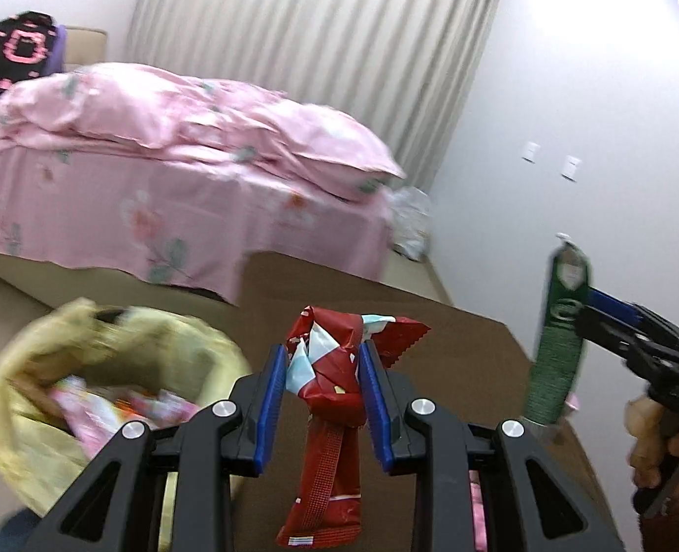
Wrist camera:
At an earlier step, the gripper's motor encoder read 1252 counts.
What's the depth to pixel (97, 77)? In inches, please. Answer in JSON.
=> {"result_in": 13.5}
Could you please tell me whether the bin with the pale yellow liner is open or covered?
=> Open
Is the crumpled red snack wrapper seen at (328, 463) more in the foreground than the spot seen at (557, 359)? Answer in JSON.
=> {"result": true}
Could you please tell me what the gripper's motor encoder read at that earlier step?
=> The gripper's motor encoder read 1252 counts.
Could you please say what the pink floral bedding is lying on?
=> The pink floral bedding is lying on a bed.
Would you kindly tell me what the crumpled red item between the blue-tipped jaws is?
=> A crumpled wrapper
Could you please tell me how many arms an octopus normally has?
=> An octopus normally has eight arms.
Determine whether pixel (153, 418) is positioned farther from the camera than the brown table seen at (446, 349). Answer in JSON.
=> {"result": false}
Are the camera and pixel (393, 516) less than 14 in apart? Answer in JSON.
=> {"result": true}
